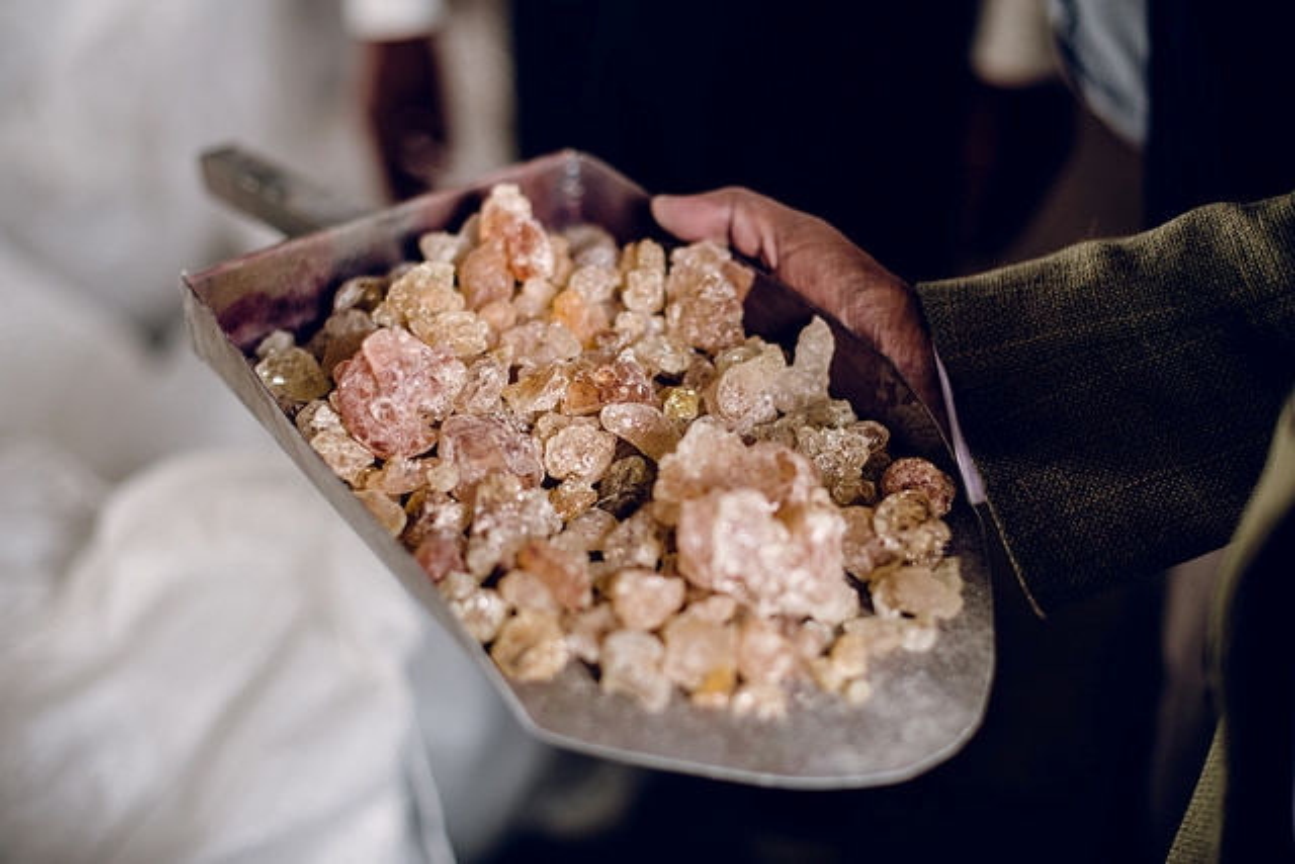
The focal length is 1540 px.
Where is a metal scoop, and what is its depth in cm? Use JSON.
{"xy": [571, 701], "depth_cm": 50.2}
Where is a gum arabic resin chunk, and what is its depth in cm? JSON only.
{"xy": [397, 391], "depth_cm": 56.3}
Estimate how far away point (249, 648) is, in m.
0.825
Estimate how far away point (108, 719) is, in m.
0.774
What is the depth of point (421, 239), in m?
0.646
